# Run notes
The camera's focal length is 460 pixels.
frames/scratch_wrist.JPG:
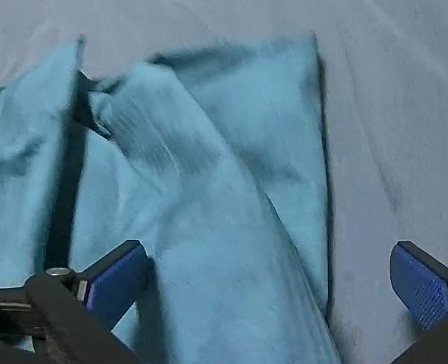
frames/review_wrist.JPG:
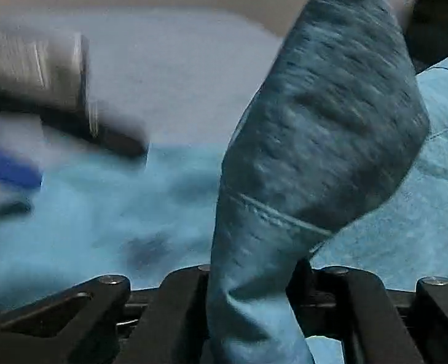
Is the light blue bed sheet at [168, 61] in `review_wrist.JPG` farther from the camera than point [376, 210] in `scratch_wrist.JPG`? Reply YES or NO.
YES
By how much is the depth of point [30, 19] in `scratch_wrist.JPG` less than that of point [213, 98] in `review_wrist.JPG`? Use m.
0.396
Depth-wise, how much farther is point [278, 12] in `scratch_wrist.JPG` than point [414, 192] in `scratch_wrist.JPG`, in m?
0.076
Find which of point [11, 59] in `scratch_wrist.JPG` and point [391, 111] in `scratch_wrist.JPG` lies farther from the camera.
point [11, 59] in `scratch_wrist.JPG`
